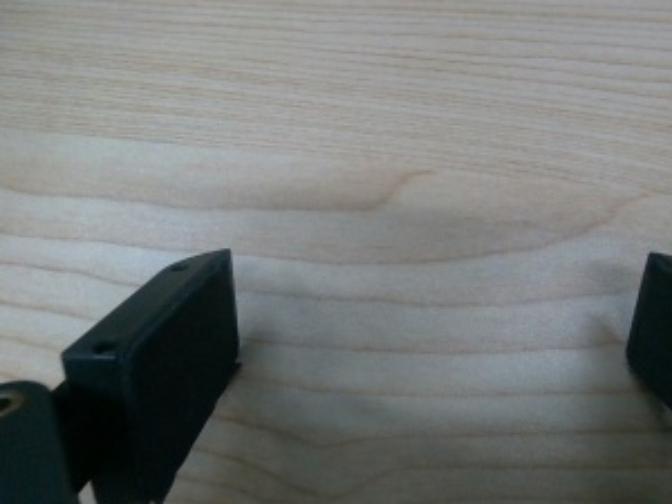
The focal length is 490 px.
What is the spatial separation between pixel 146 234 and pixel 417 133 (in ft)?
0.236

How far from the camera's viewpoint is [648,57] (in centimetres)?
13.4

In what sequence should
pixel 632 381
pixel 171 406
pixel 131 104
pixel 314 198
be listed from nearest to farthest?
pixel 171 406 → pixel 632 381 → pixel 314 198 → pixel 131 104

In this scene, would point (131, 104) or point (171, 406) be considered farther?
point (131, 104)

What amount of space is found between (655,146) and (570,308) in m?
0.054

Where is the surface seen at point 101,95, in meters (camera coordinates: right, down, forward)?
(-0.065, -0.044, 0.144)

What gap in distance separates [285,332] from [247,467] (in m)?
0.027

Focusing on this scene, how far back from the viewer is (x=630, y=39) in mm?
138

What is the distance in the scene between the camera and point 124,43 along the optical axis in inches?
6.06

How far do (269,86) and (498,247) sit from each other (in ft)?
0.257

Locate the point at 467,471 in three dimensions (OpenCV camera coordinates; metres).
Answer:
(0.025, 0.041, 0.089)

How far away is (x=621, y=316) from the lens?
0.326ft

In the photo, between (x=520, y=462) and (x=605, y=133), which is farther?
(x=605, y=133)

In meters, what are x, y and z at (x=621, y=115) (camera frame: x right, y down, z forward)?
(0.077, -0.037, 0.125)

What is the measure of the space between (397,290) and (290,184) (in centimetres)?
3.9

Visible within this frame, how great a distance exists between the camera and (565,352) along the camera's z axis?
0.097 metres

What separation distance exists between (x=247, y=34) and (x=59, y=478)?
0.135 metres

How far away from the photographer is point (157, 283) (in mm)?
79

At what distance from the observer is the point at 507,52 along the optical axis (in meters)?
0.139

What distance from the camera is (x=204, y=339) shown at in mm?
79

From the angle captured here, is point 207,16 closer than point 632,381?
No

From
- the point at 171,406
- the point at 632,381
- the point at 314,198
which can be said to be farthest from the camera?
the point at 314,198

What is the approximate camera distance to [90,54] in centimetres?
15.2
